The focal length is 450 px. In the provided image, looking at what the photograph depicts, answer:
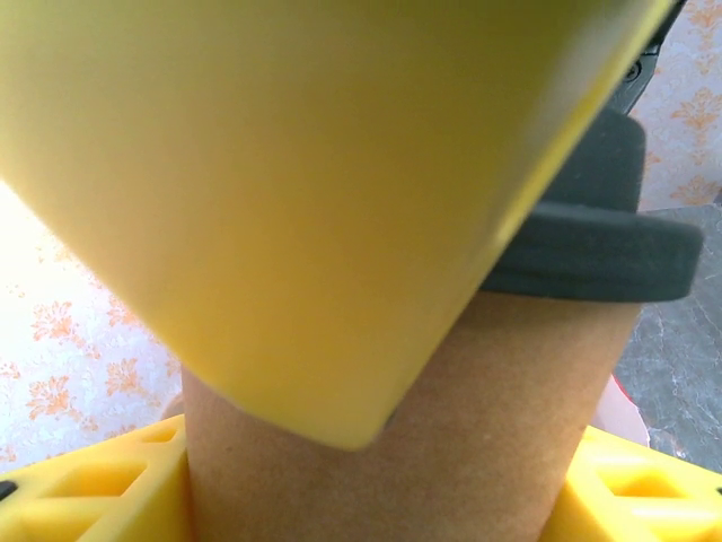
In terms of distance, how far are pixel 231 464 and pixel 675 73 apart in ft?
2.139

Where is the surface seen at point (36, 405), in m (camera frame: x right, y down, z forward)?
(-0.390, 0.164, 0.538)

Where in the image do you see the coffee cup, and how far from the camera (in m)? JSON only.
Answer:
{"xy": [451, 429], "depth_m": 0.048}

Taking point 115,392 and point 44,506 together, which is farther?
point 115,392

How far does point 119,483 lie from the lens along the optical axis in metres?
0.071

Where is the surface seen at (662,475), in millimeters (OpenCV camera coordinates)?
(46, 30, 66)

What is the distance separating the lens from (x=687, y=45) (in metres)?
0.490

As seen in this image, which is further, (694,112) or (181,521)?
(694,112)

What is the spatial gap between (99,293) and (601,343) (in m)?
0.680

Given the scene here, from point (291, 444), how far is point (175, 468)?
0.089ft

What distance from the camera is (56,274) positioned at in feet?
1.854

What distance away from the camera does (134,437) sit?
3.10 inches

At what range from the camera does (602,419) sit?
0.613 feet

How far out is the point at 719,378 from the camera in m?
0.405

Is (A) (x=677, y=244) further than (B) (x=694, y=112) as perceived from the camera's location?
No

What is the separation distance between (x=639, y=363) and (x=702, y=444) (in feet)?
0.294

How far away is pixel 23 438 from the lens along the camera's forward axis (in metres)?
0.523

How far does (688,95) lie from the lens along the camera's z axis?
525 millimetres
